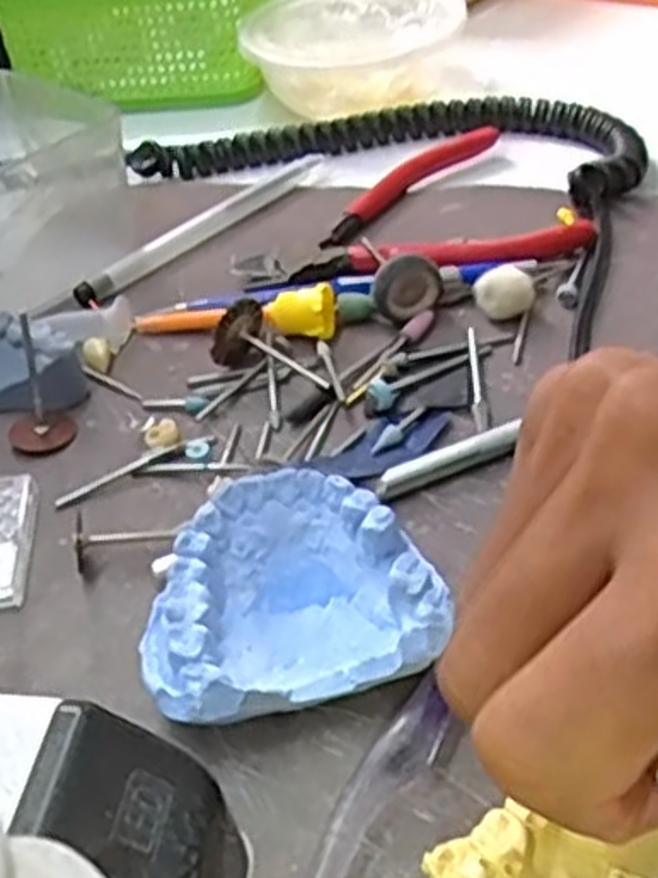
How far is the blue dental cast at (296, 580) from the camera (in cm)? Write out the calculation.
Edge pixels: (152, 603), (454, 605)
Actual size ≈ 7.3 cm
Size in the image = √((454 − 152)² + (605 − 603)²) = 302 px
Focal length ≈ 1060 px
Depth = focal length × actual size ÷ size in the image = 1060 × 7.3 ÷ 302 = 25.6 cm
